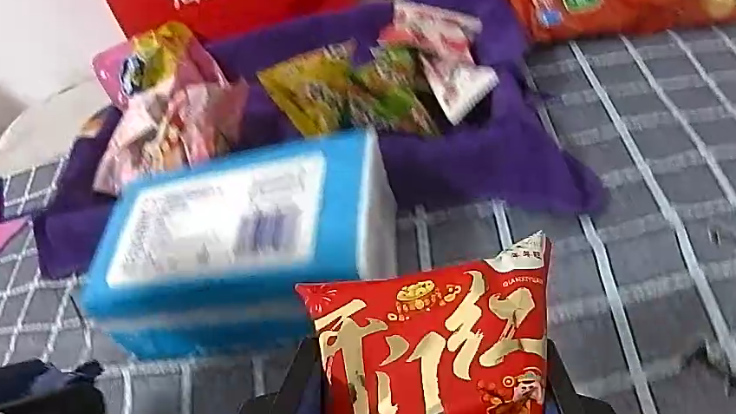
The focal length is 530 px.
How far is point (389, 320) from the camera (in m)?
0.108
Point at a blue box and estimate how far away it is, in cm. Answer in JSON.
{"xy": [202, 254], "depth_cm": 22.7}
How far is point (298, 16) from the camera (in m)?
0.455
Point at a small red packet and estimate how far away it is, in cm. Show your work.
Location: (433, 364)
Edges: (320, 346), (545, 356)
Size in pixels = √((545 − 320)² + (356 − 346)²) = 225 px
Physical size ≈ 4.6 cm
Distance from the camera = focal length × physical size / size in pixels = 530 × 4.6 / 225 = 10.8 cm
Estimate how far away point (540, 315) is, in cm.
10.4
